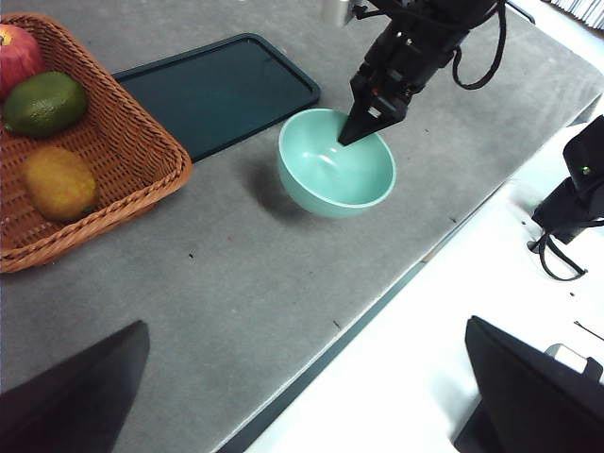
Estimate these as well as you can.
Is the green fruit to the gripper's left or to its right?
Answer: Left
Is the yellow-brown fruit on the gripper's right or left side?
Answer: Left
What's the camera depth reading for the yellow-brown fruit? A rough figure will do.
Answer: About 15 inches
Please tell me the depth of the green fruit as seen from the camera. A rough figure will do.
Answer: About 16 inches
